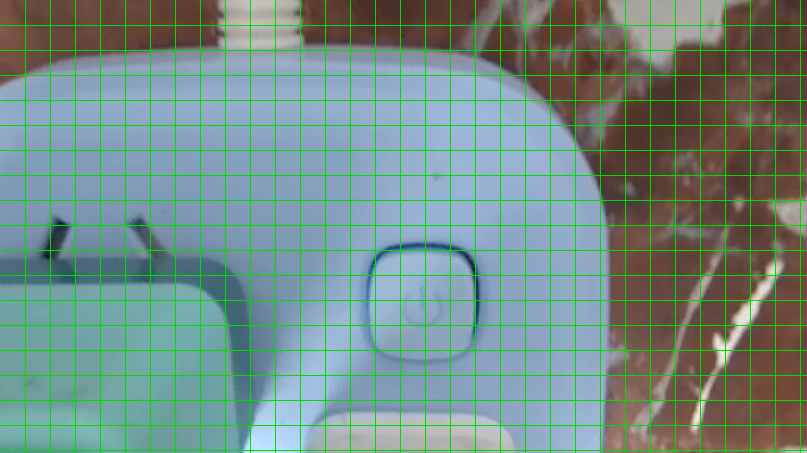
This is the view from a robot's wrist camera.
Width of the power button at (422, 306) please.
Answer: 1.5 cm
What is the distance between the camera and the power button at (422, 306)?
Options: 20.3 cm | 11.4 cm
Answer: 11.4 cm
